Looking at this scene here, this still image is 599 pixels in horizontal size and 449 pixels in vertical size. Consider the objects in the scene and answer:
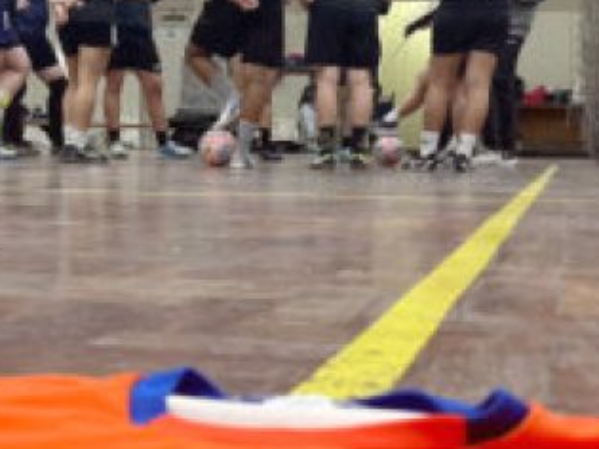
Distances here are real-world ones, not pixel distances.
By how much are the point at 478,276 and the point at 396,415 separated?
1.43m

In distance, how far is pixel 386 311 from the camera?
6.57ft

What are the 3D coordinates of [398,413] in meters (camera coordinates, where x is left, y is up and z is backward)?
(-0.09, -0.18, -1.07)

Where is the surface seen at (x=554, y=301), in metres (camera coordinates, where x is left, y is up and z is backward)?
(-0.49, -0.15, -2.14)

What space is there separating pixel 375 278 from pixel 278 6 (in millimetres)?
5051

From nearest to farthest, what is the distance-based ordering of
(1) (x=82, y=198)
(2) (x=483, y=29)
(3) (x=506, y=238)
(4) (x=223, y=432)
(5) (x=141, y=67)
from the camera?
(4) (x=223, y=432)
(3) (x=506, y=238)
(1) (x=82, y=198)
(2) (x=483, y=29)
(5) (x=141, y=67)

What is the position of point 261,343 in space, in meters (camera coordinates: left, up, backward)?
(0.06, -0.18, -1.69)

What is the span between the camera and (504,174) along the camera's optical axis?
7.42 metres

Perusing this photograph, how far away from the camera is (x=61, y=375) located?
137 centimetres

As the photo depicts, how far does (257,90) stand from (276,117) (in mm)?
8905

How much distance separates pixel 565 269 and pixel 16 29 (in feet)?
23.3

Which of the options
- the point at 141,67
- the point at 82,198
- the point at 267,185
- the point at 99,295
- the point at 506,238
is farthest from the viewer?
the point at 141,67

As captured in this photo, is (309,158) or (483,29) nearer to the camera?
(483,29)

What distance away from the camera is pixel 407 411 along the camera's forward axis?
3.57ft

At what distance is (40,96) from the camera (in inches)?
671

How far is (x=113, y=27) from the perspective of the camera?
7.70 m

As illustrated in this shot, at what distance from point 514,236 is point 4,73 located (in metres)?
5.70

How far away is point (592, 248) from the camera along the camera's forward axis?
310 centimetres

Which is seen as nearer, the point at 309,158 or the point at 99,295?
the point at 99,295

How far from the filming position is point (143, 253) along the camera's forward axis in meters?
2.77

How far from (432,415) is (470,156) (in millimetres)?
6641

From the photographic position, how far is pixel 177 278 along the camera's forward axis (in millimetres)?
2345

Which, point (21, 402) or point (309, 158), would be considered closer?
point (21, 402)
